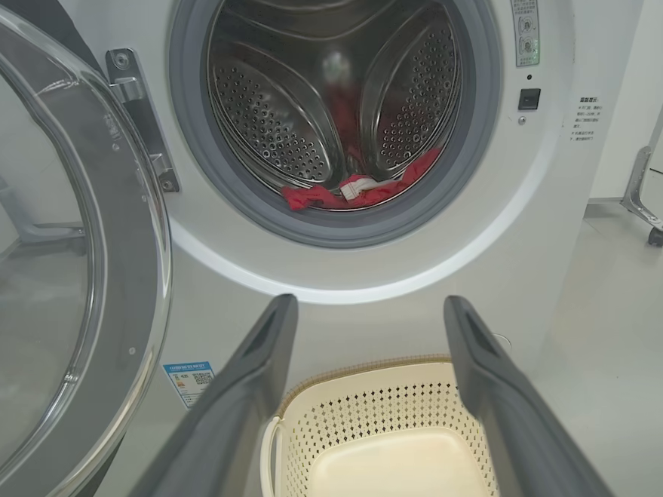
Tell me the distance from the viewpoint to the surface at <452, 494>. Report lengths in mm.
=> 450 mm
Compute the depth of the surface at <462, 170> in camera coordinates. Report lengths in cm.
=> 38.8 cm
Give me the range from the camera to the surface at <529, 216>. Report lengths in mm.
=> 401 mm
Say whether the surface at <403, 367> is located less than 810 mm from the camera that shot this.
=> Yes
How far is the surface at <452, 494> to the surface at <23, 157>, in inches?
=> 21.3 in
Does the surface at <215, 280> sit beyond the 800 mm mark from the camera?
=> No
